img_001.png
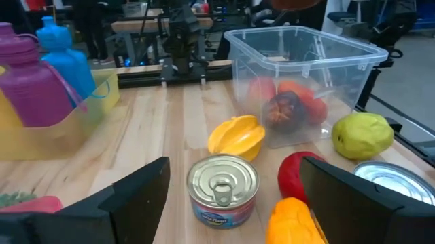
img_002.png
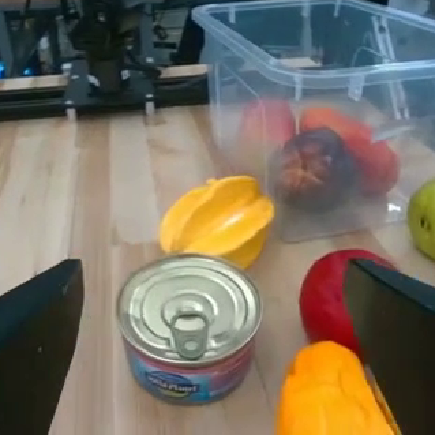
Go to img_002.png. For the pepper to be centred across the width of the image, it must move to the left.
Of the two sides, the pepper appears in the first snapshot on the right.
